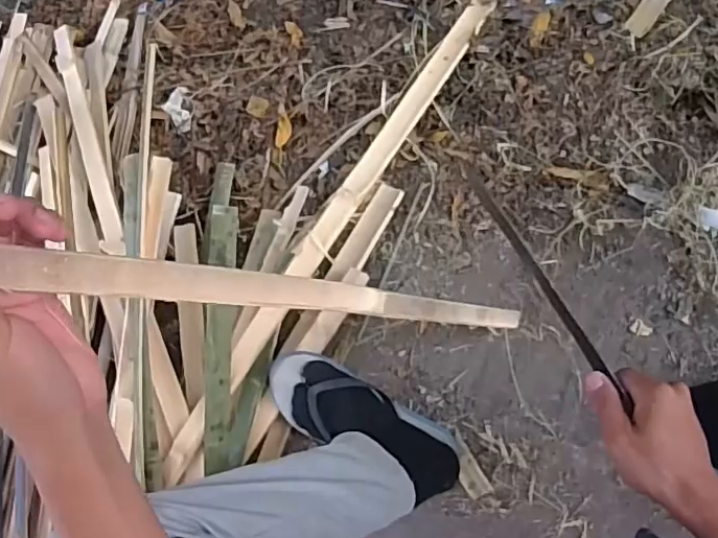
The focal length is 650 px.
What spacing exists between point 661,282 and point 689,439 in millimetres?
341

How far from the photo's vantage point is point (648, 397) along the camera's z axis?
0.448m

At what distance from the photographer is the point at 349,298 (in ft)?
1.699

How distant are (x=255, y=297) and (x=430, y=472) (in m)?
0.376

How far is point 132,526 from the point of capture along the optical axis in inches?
12.26

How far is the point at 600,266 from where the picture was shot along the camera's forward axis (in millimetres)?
762

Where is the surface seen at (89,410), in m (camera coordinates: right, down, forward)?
(-0.133, 0.070, 0.295)

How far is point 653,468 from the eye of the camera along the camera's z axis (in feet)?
1.383

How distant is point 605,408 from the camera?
46.1 cm

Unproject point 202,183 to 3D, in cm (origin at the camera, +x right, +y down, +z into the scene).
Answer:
(-22.8, -12.6, 92.1)

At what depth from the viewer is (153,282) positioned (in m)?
0.362

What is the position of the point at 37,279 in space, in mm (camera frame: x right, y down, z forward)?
(-163, 5, 301)

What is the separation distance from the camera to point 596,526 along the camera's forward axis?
69.0 cm

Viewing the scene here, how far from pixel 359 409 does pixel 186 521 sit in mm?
299

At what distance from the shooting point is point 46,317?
297mm
